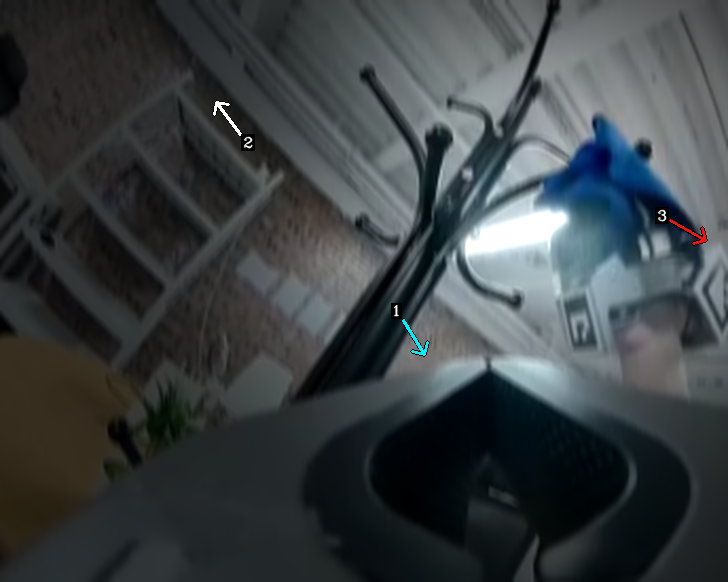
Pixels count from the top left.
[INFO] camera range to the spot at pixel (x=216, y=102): 2.6 meters
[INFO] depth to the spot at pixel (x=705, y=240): 1.3 meters
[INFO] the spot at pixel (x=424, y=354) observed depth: 3.5 meters
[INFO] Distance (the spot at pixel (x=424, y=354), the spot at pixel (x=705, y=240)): 2.9 meters
